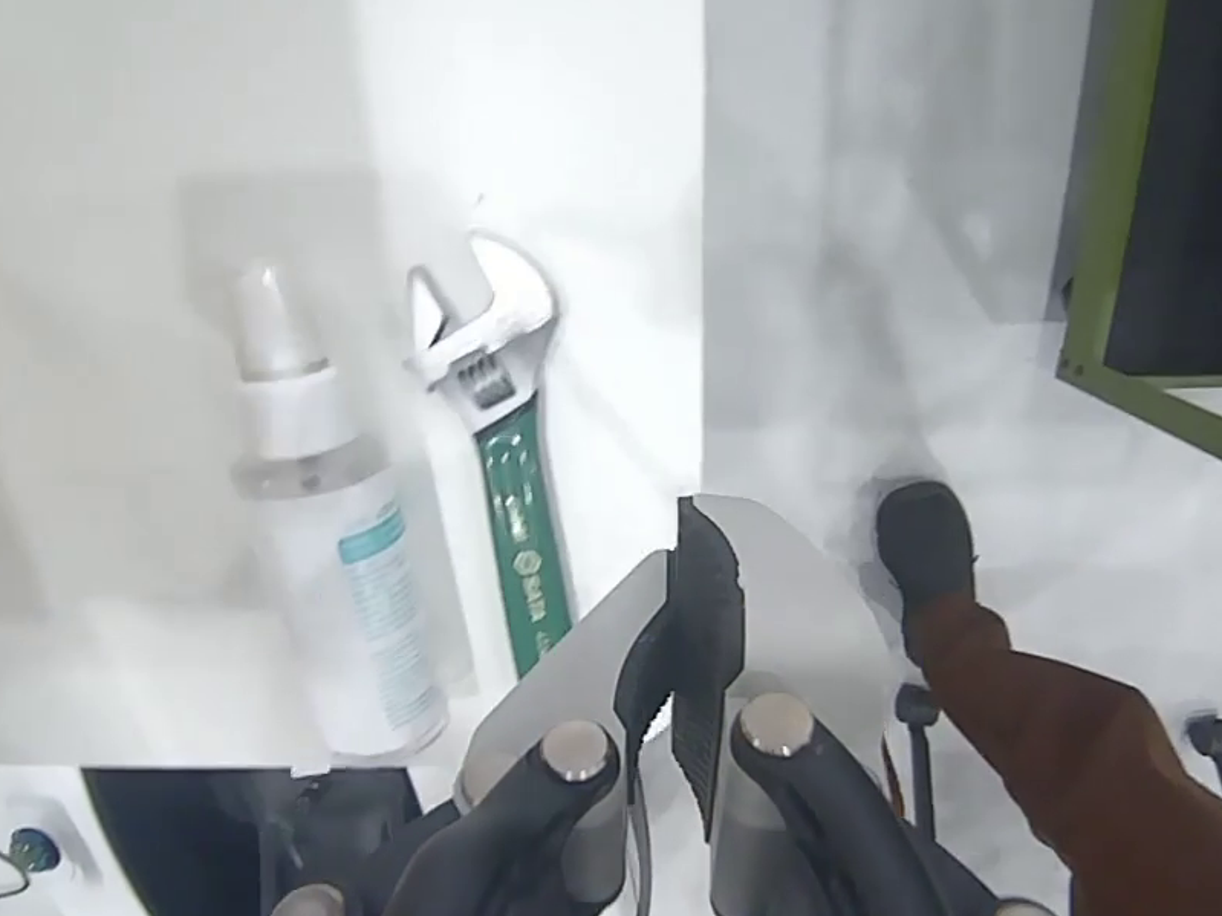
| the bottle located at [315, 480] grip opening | 3 centimeters |
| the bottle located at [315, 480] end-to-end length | 14 centimeters |
